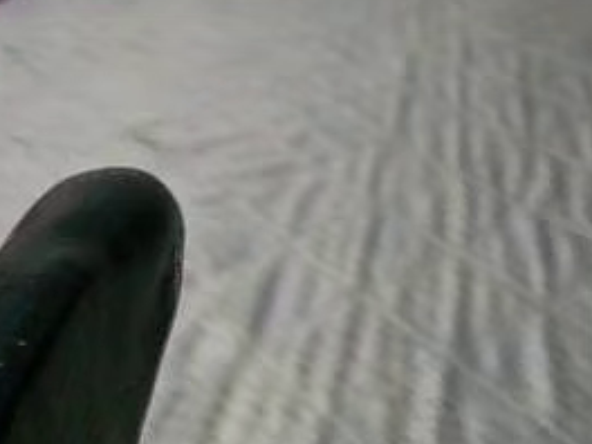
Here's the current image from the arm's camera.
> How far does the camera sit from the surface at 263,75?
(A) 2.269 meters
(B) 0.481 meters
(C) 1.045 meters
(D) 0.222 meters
C
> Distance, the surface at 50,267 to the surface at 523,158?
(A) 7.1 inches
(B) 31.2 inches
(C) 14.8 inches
B
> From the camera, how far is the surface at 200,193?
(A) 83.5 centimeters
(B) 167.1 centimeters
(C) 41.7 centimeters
A
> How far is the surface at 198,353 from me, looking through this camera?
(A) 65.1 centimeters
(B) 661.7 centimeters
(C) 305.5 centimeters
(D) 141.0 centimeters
A
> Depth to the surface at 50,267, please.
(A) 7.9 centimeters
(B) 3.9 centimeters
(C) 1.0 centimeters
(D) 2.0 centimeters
A
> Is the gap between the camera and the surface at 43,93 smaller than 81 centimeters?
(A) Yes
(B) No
B
